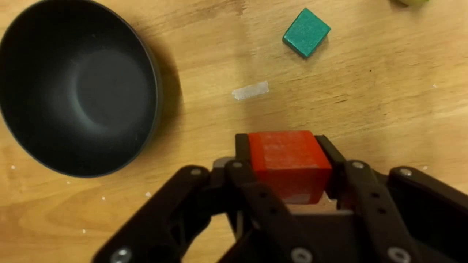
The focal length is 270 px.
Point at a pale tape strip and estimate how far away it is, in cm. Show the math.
Pixel: (251, 90)
Opposite edges: (233, 96), (268, 86)
Size in the image = sqrt((268 - 233)**2 + (96 - 86)**2) = 36 px
Actual size ~ 4.0 cm
Depth = focal length * actual size / size in the image = 270 * 4.0 / 36 = 30.0 cm
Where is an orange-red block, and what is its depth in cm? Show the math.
Pixel: (287, 152)
Opposite edges: (289, 131), (291, 204)
Size in the image = sqrt((291 - 289)**2 + (204 - 131)**2) = 73 px
Actual size ~ 4.1 cm
Depth = focal length * actual size / size in the image = 270 * 4.1 / 73 = 15.2 cm
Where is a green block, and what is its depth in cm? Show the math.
Pixel: (306, 33)
Opposite edges: (292, 23), (319, 44)
Size in the image = sqrt((319 - 292)**2 + (44 - 23)**2) = 34 px
Actual size ~ 3.4 cm
Depth = focal length * actual size / size in the image = 270 * 3.4 / 34 = 27.0 cm
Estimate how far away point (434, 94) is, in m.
0.27
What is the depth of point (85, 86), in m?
0.32
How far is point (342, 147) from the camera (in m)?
0.29
